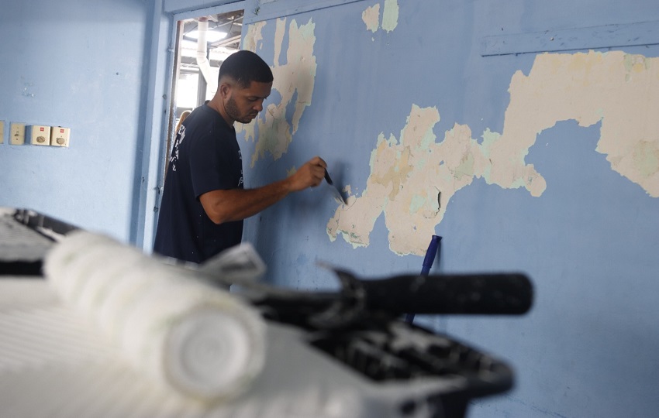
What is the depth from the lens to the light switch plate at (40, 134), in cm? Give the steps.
Edge pixels: (40, 125), (40, 145)
True size across the line of sight ≈ 11.4 cm
Size in the image = 145 - 125 = 20 px
Focal length ≈ 620 px
Distance from the camera = focal length · true size / size in the image = 620 · 11.4 / 20 = 353.4 cm
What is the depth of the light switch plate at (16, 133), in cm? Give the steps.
Edge pixels: (17, 122), (17, 145)
True size across the line of sight ≈ 12.7 cm
Size in the image = 145 - 122 = 23 px
Distance from the camera = focal length · true size / size in the image = 620 · 12.7 / 23 = 342.3 cm
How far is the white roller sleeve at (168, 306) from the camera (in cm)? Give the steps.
Edge pixels: (43, 261), (260, 373)
True size across the line of sight ≈ 22.5 cm
Size in the image = √((260 - 43)² + (373 - 261)²) = 244 px
Distance from the camera = focal length · true size / size in the image = 620 · 22.5 / 244 = 57.2 cm
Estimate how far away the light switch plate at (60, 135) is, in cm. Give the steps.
Edge pixels: (60, 126), (60, 147)
True size across the line of sight ≈ 11.7 cm
Size in the image = 147 - 126 = 21 px
Distance from the camera = focal length · true size / size in the image = 620 · 11.7 / 21 = 345.4 cm
